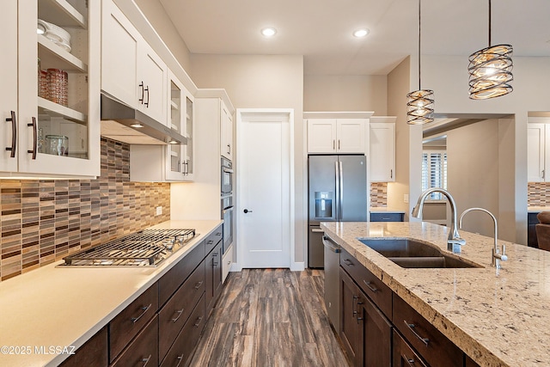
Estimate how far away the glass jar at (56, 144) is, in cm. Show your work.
Endpoints: (45, 145), (68, 145)
Physical size ≈ 9.3 cm
Size in pixels = 68 − 45 = 23 px
Focal length ≈ 250 px
Distance = focal length × physical size / size in pixels = 250 × 9.3 / 23 = 101.1 cm
